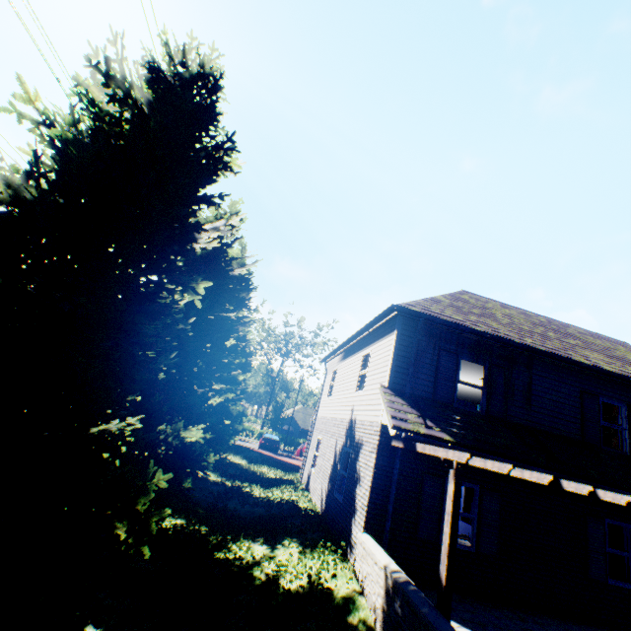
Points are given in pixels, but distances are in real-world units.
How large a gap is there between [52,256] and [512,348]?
1158 cm

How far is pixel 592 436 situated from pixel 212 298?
12880 mm

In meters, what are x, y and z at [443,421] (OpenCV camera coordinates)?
(3.38, 2.81, 8.35)

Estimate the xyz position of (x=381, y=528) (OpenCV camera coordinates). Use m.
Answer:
(1.66, 5.42, 8.01)

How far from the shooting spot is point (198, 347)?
9.78 m

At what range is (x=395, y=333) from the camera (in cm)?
959

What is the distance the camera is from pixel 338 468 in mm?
11250

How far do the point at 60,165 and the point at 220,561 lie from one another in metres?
9.16

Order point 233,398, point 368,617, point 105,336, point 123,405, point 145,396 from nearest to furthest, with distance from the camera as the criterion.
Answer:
point 105,336
point 123,405
point 368,617
point 145,396
point 233,398

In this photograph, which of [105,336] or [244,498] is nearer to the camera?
[105,336]

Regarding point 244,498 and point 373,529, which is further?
point 244,498

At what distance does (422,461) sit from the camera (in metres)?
8.66

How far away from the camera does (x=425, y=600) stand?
16.7 ft

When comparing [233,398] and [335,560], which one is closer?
[335,560]

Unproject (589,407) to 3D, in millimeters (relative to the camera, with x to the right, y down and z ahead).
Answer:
(8706, 2933, 10039)

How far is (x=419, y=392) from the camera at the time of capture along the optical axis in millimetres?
9203

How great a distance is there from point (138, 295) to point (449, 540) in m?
6.61

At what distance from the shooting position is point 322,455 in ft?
45.9

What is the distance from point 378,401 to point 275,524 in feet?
17.6

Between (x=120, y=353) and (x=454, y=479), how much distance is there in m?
5.76

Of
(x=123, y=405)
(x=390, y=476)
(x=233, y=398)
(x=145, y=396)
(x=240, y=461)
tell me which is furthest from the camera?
(x=233, y=398)

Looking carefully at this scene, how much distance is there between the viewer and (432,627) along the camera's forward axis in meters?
4.57

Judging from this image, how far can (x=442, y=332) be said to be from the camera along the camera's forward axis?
32.5 ft
